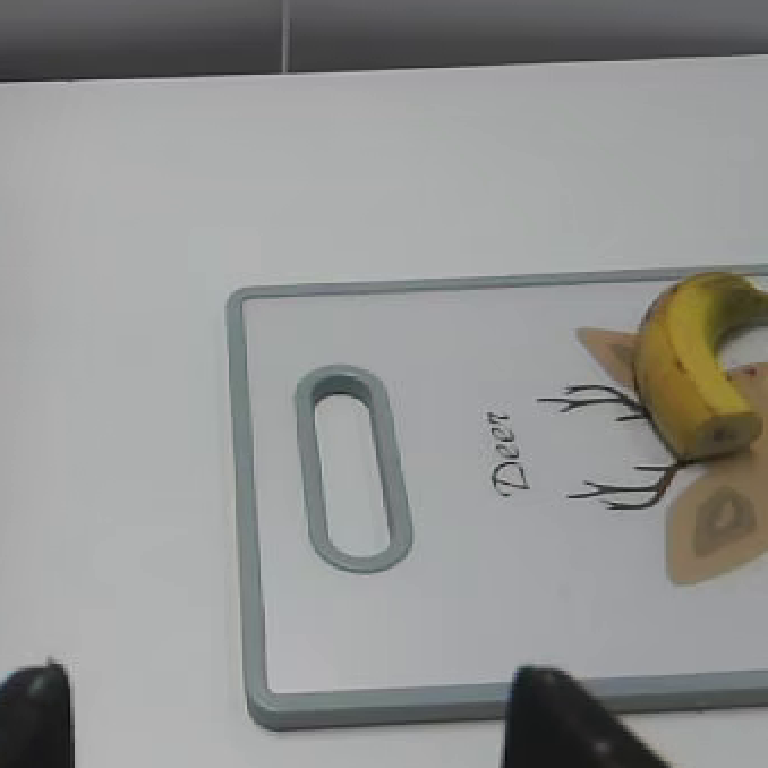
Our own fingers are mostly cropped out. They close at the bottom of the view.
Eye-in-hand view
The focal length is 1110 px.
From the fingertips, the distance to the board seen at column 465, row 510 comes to 330 mm.
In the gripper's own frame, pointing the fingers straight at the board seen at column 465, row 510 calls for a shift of 75 mm right and 103 mm down.
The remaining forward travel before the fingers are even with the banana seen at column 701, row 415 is 316 mm.
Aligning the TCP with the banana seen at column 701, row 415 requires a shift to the right.
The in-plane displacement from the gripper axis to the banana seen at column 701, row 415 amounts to 167 mm right and 67 mm down.
